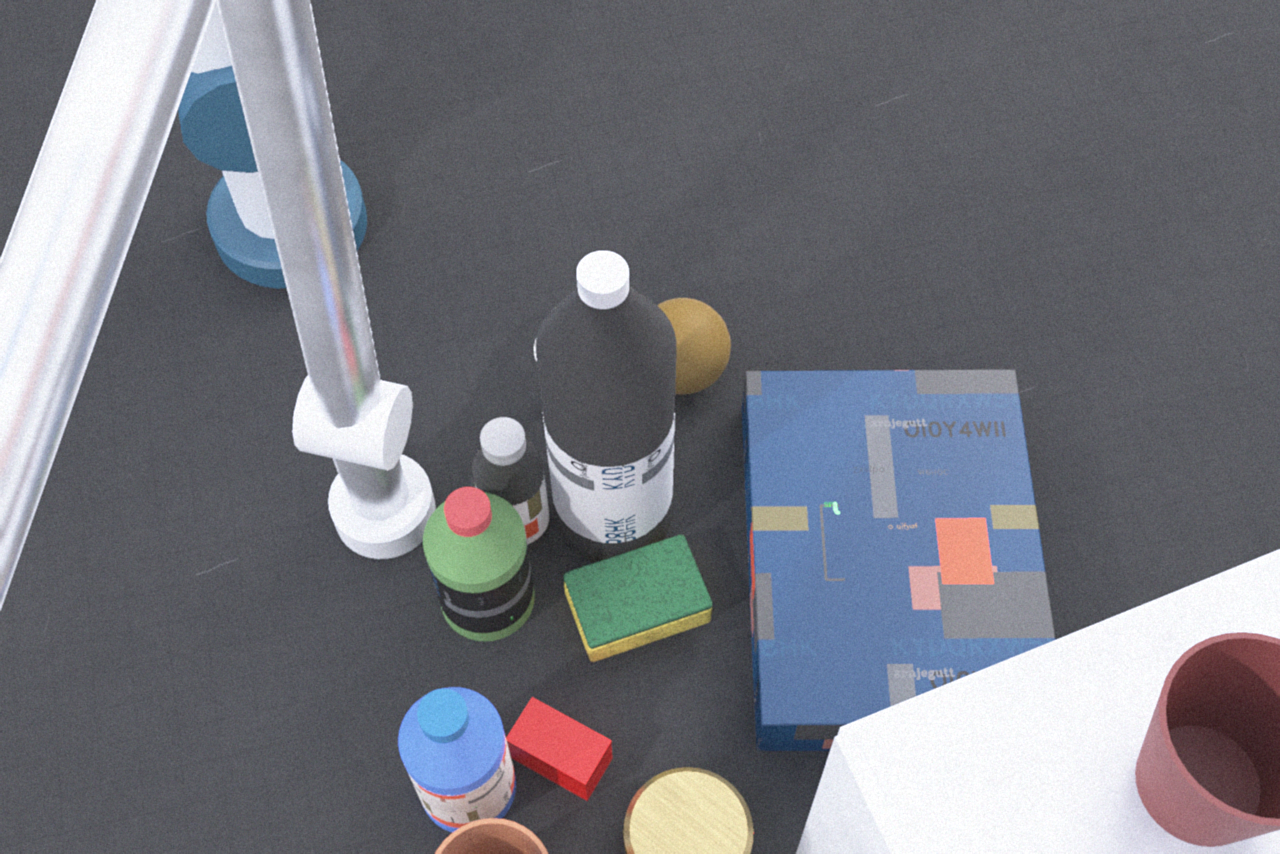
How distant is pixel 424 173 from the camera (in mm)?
1312

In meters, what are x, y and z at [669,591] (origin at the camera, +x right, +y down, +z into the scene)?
(0.021, 0.117, 1.083)

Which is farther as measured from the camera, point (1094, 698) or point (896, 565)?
point (896, 565)

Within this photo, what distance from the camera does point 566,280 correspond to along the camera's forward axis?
4.120ft

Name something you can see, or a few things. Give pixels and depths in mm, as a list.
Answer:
- bottle [480,564]: 1006 mm

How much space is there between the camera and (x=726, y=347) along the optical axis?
1.162 metres

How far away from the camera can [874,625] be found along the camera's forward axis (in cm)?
104.3

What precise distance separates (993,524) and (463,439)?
405 mm

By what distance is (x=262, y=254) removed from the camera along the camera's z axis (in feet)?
4.026

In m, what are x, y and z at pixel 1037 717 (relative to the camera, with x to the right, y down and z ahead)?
(0.198, 0.145, 0.760)

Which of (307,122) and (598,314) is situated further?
(598,314)

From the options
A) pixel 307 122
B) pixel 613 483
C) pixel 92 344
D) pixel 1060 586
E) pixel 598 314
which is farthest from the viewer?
pixel 1060 586

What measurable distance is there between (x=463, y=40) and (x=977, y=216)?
489 millimetres

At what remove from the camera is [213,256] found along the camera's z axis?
1.270 m

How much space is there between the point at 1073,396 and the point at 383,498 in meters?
0.540

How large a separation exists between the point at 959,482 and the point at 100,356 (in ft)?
2.232

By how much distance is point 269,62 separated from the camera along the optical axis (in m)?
0.749

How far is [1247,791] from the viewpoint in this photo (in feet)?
2.417
